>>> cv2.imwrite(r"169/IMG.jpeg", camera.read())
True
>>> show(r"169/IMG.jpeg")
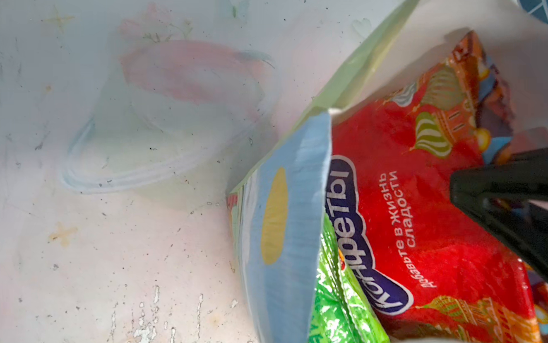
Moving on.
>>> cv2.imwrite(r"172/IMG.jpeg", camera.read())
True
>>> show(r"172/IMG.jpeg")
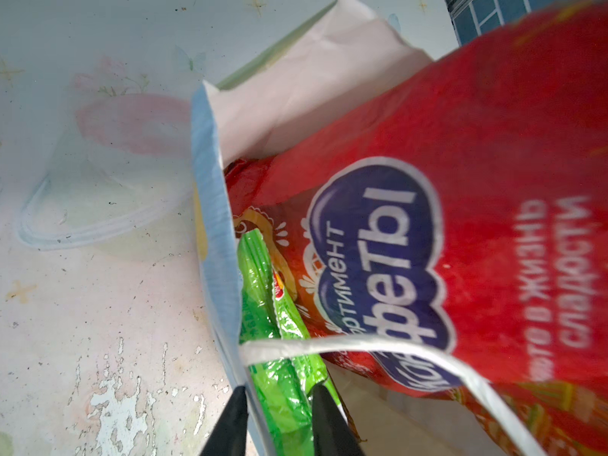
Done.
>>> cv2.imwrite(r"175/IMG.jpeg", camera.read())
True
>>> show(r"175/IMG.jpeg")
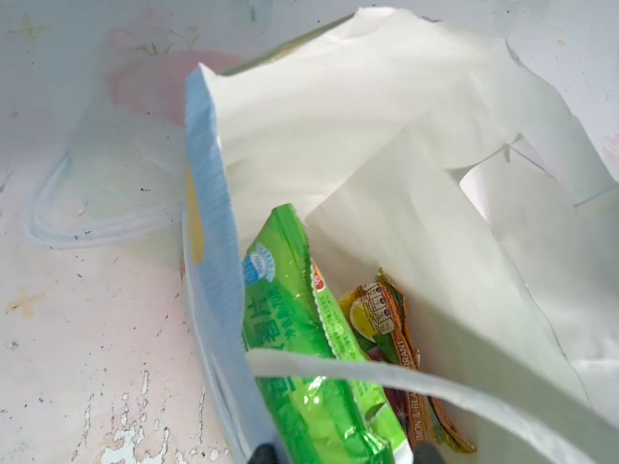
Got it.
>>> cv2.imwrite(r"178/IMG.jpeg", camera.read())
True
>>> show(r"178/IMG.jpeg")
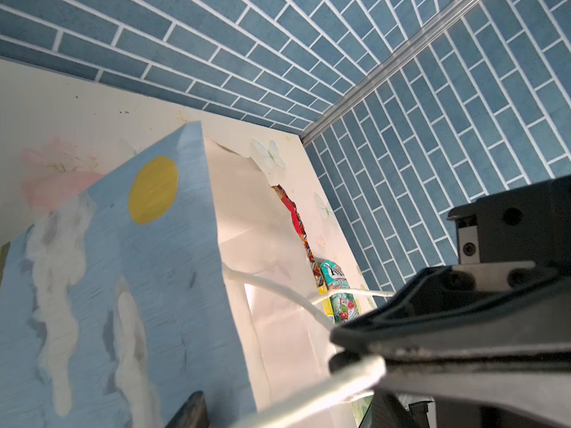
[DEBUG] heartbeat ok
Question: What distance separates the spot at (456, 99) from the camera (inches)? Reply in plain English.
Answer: The spot at (456, 99) lies at roughly 28.5 in from the camera.

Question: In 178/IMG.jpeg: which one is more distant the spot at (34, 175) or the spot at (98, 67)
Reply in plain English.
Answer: Of the spot at (34, 175) and the spot at (98, 67), the one farther from the camera is the spot at (98, 67).

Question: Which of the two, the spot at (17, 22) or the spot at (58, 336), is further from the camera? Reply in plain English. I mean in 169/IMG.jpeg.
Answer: Of the spot at (17, 22) and the spot at (58, 336), the camera is farther from the spot at (17, 22).

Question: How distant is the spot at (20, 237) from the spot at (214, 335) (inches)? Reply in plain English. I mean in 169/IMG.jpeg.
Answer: From the spot at (214, 335) to the spot at (20, 237) it is 8.2 in.

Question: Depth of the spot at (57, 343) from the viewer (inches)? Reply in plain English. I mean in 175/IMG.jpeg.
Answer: The camera is separated from the spot at (57, 343) by 13.0 in.

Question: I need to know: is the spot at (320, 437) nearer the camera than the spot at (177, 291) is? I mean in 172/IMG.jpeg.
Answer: yes

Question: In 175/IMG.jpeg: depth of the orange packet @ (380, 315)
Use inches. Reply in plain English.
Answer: Measured from the camera, the orange packet @ (380, 315) is 12.6 in away.

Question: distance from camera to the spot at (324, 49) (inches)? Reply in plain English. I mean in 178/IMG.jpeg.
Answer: Measured from the camera, the spot at (324, 49) is 25.5 in away.

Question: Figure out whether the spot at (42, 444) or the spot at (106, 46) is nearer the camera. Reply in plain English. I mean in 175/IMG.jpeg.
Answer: Weighing the spot at (106, 46) against the spot at (42, 444) for camera distance, the nearer is the spot at (42, 444).

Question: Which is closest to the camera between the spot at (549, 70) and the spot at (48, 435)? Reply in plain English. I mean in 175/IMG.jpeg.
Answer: Out of the spot at (549, 70) and the spot at (48, 435), closest to the camera is the spot at (48, 435).

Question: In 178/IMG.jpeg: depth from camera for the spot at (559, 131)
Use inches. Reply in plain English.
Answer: The spot at (559, 131) lies at roughly 24.4 in from the camera.

